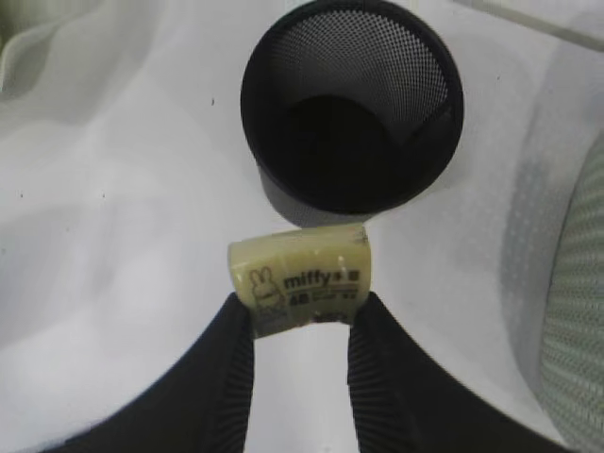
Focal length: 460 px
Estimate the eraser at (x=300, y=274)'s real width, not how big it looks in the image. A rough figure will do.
~22 mm.
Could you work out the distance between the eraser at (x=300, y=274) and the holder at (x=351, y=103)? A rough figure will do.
~185 mm.
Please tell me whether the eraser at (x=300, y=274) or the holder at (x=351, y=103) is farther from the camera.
The holder.
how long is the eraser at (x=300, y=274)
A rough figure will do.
~31 mm.
